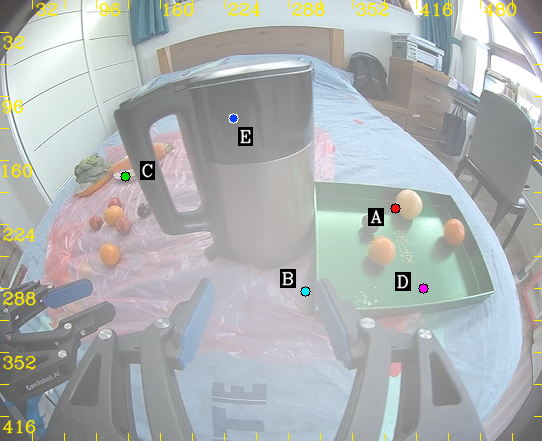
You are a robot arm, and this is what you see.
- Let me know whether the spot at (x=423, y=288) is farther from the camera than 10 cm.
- yes
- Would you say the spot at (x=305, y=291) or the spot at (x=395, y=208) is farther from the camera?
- The spot at (x=395, y=208).
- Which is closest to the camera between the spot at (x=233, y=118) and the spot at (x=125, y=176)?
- The closer one is the spot at (x=233, y=118).
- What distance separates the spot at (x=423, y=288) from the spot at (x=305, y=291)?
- Best guess: 17.1 cm.
